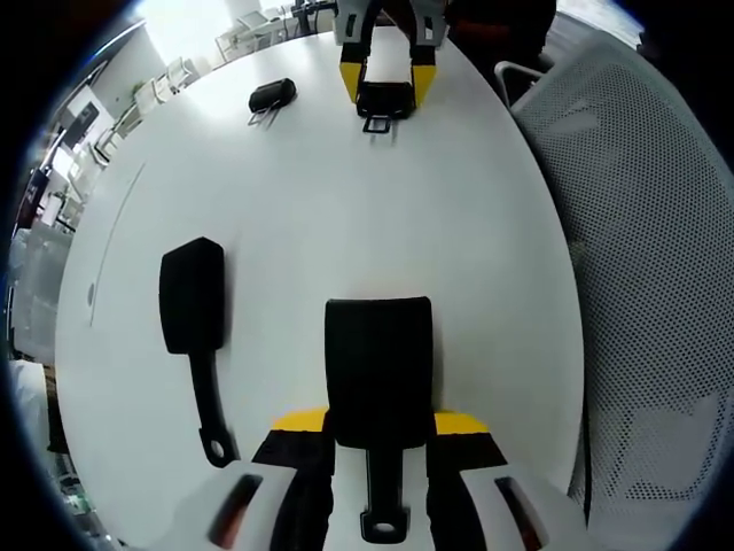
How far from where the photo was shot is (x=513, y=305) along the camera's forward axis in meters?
0.13

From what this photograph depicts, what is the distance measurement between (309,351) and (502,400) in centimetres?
11.6

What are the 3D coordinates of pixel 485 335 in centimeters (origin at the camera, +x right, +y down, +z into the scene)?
(6.1, 2.4, 12.8)

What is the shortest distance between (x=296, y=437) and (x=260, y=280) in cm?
10.4

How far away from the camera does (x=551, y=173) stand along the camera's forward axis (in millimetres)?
168

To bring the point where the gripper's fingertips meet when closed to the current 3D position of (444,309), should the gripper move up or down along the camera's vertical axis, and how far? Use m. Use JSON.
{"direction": "up", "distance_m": 0.049}

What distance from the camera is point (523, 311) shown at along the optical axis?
0.428ft

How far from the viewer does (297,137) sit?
0.18 m

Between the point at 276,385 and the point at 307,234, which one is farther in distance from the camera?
the point at 307,234

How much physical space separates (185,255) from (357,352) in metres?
0.13

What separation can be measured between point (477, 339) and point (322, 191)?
0.14 meters

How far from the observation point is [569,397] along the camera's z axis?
0.373 feet

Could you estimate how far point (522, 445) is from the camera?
0.359ft

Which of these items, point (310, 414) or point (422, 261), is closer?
point (310, 414)

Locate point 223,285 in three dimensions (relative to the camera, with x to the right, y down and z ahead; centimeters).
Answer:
(-10.6, -0.5, 14.2)

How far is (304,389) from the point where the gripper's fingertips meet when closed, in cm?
4.7

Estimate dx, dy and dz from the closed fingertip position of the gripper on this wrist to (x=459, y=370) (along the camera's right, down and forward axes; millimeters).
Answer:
(41, -16, 9)

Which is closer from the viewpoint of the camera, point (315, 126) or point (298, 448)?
point (298, 448)

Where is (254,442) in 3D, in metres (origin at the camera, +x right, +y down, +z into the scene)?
(-0.079, 0.094, 0.118)

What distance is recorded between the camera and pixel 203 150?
18.9 cm

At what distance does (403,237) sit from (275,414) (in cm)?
13.3

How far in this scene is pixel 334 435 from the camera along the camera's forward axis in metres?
0.10

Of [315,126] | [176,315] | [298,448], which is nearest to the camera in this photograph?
[298,448]

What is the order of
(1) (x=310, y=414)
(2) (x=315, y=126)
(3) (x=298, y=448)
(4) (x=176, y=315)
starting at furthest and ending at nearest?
1. (2) (x=315, y=126)
2. (4) (x=176, y=315)
3. (1) (x=310, y=414)
4. (3) (x=298, y=448)

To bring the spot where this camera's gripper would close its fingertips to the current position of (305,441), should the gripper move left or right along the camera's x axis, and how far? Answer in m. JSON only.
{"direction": "left", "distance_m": 0.029}

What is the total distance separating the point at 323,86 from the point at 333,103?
53 mm

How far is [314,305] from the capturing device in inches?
5.42
